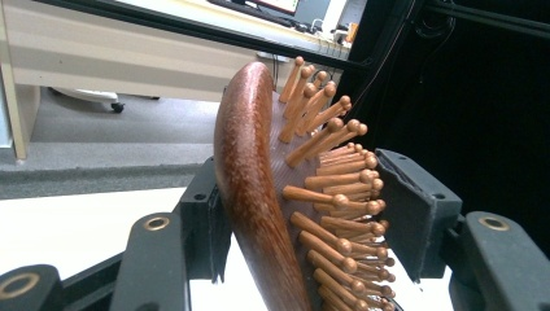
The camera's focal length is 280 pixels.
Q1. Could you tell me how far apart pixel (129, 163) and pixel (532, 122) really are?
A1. about 161.3 cm

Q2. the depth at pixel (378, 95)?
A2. about 133.2 cm

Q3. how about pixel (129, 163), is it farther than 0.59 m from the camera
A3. yes

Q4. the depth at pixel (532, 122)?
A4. about 95.8 cm

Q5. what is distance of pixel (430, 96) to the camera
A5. about 126.9 cm

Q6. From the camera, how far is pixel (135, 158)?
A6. about 135.6 cm

